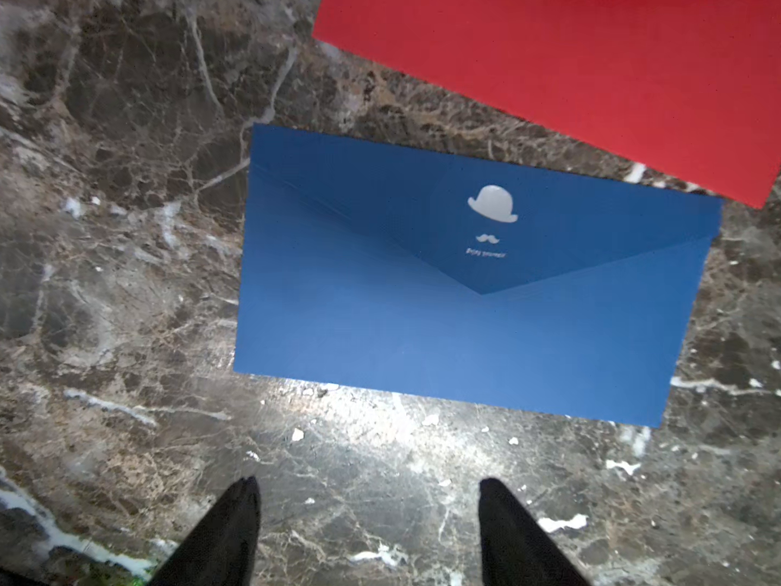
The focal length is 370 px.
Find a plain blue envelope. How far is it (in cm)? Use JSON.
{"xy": [439, 275], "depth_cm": 17.5}
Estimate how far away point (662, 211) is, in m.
0.171
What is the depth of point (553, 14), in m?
0.157
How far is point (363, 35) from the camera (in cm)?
15.8
